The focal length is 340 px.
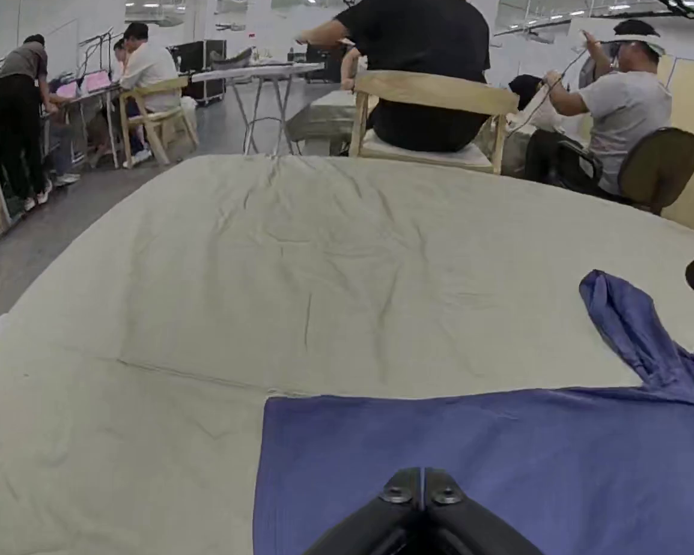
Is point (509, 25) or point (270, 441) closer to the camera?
point (270, 441)

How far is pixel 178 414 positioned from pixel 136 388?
59mm

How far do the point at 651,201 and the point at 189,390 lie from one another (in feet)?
5.219

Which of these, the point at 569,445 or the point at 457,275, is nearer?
the point at 569,445

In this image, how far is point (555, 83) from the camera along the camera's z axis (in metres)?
1.148

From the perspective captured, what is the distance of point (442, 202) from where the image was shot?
62.2cm

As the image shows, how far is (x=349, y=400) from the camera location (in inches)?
10.67

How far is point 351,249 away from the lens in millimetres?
469

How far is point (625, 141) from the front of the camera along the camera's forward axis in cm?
99.7

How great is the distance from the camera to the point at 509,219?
1.905 ft

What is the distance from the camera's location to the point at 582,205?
713mm

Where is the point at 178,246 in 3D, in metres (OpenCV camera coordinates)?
(-0.251, -0.050, 0.478)

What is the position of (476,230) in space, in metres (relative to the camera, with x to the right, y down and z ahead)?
(0.209, -0.081, 0.532)

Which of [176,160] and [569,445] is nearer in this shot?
[569,445]

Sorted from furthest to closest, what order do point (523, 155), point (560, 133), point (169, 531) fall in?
point (523, 155) → point (560, 133) → point (169, 531)

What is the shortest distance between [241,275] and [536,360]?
0.353m

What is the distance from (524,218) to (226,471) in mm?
630

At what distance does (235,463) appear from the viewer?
0.228 meters

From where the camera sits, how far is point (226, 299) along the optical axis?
0.382 m

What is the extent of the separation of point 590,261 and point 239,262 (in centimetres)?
54.6

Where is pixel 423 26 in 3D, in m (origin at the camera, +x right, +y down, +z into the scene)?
(0.178, -0.767, 0.848)

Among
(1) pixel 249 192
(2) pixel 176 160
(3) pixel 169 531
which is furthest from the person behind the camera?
(2) pixel 176 160

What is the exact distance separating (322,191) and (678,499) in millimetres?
688
